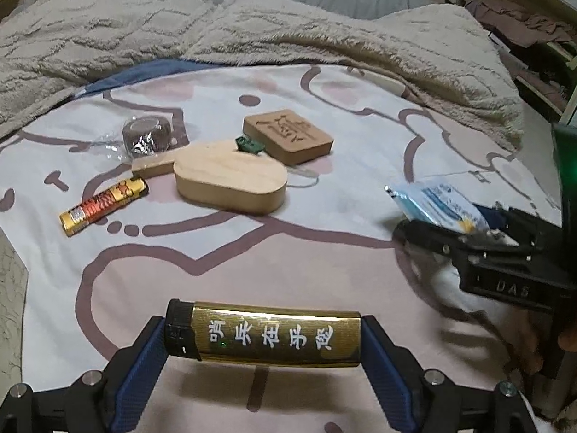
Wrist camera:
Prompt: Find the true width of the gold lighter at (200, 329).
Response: 2.3 cm.

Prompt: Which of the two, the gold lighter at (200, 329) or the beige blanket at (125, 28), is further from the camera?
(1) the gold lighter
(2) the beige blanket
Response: 2

